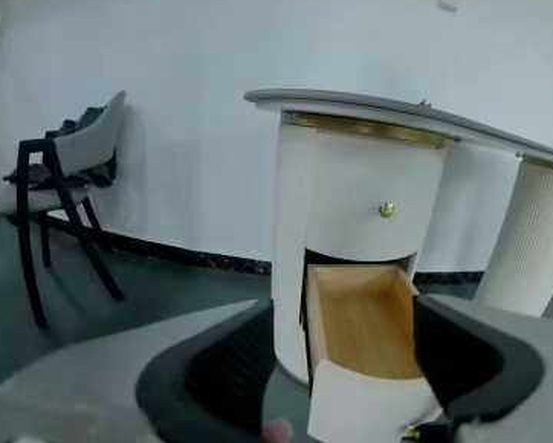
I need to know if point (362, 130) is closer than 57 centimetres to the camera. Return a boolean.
True

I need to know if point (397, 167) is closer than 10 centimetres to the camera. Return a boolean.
False

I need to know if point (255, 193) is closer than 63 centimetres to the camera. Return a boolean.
False

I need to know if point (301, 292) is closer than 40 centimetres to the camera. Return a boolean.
False

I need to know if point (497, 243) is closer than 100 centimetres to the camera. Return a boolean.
True

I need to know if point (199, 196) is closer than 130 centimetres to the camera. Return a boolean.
True

